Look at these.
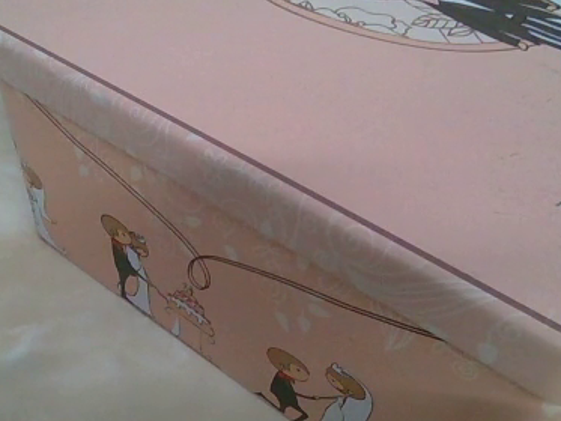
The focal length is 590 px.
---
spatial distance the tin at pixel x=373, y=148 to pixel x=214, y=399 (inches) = 3.6
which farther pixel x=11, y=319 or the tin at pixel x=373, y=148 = pixel x=11, y=319
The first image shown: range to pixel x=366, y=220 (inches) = 4.4
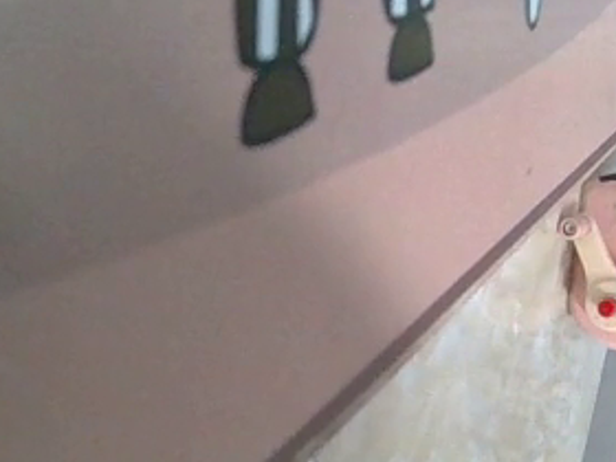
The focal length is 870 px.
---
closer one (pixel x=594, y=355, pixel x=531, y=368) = pixel x=531, y=368
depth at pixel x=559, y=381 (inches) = 19.1
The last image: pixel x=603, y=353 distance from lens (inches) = 23.1
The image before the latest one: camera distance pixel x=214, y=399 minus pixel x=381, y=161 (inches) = 1.9
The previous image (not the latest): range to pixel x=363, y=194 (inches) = 4.6
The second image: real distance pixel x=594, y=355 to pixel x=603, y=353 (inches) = 1.0
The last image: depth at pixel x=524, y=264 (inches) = 15.4
